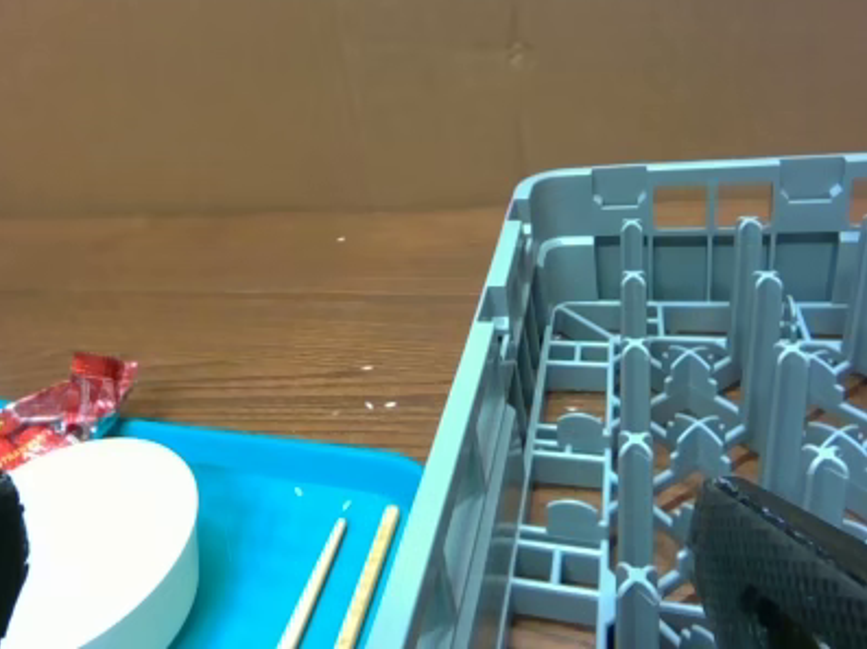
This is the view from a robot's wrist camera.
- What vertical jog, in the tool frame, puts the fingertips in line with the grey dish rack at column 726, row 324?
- 133 mm down
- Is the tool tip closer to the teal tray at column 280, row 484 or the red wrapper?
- the teal tray
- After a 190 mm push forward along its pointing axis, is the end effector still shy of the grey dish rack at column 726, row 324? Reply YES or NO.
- YES
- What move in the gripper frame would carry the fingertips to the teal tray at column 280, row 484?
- 41 mm left, then 187 mm down, then 209 mm forward
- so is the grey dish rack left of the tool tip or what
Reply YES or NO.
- NO
